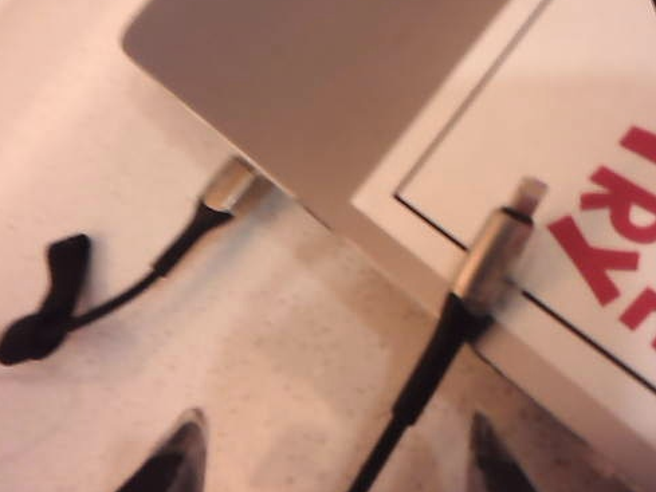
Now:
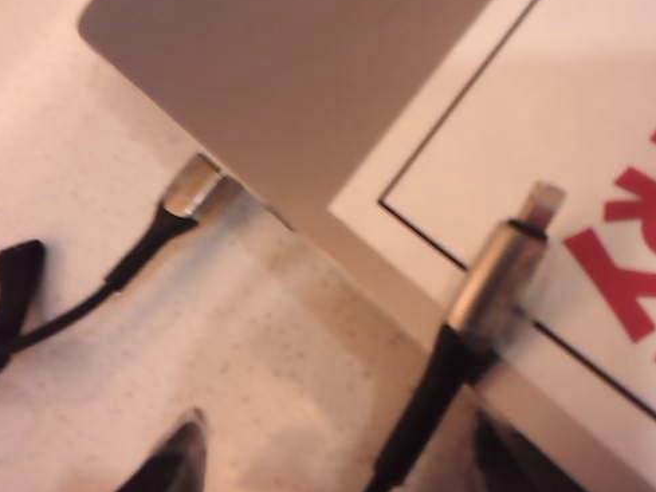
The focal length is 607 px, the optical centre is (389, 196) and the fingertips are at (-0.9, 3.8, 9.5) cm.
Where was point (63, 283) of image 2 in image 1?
[110, 272]
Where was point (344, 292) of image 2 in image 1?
[363, 274]
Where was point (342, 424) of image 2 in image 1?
[361, 385]
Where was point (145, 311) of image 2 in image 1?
[186, 295]
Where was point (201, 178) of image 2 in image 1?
[236, 178]
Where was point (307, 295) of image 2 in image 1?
[330, 278]
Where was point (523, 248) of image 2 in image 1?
[513, 231]
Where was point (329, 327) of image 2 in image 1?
[350, 306]
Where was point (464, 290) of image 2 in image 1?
[465, 266]
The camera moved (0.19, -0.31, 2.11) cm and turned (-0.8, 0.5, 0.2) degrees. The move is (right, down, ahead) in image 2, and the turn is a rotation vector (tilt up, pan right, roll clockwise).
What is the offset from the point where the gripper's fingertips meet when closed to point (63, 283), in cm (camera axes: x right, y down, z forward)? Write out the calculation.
Same point in image 1: (110, 272)
Lens distortion: small
With the camera's turn undone = (110, 272) rotated by (0.8, -0.5, -0.2) degrees = (104, 265)
Disparity in x = 104 - 63 = 41 px
Pixels from centre = 104 - 389 = -285 px
Depth = (focal length × move right - pixels from centre × move ahead) / disparity = (607 × 0.19 - (-285) × 2.11) / 41 = (115.33 - (-601.35)) / 41 = 716.68 / 41 = 17.5 cm
Right of the camera = (x - centre x) × depth / focal length = (63 - 389) × 17.5 / 607 = -9.4 cm
Down from the camera = (y - centre y) × depth / focal length = (283 - 196) × 17.5 / 607 = 2.5 cm
Offset = (right, down, depth) - fingertips = (-9.4, 2.5, 17.5) - (-0.9, 3.8, 9.5) = (-8.5, -1.3, 8.0) cm
Would the fingertips close on that exact spot? no
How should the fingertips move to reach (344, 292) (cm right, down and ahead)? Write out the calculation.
Same point in image 1: (363, 274)
Lens distortion: small
With the camera's turn undone = (363, 274) rotated by (0.8, -0.5, -0.2) degrees = (358, 266)
Disparity in y = 266 - 292 = -26 px
Pixels from centre = 266 - 196 = 70 px
Depth = (focal length × move down - pixels from centre × move ahead) / disparity = (607 × (-0.31) - 70 × 2.11) / (-26) = (-188.17 - 147.7) / (-26) = -335.87 / (-26) = 12.9 cm
Right of the camera = (x - centre x) × depth / focal length = (344 - 389) × 12.9 / 607 = -1.0 cm
Down from the camera = (y - centre y) × depth / focal length = (292 - 196) × 12.9 / 607 = 2.0 cm
Offset = (right, down, depth) - fingertips = (-1.0, 2.0, 12.9) - (-0.9, 3.8, 9.5) = (-0.1, -1.8, 3.4) cm
Would the fingertips close on that exact spot? no
